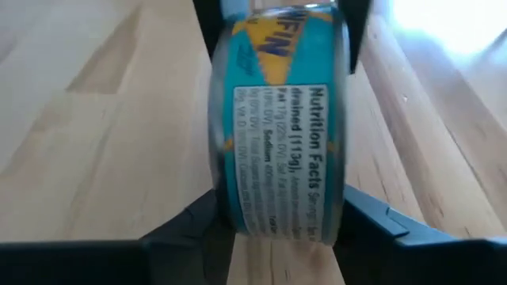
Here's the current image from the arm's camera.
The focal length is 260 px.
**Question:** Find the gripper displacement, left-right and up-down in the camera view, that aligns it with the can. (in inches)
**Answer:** left: 0.2 in, then up: 1.4 in

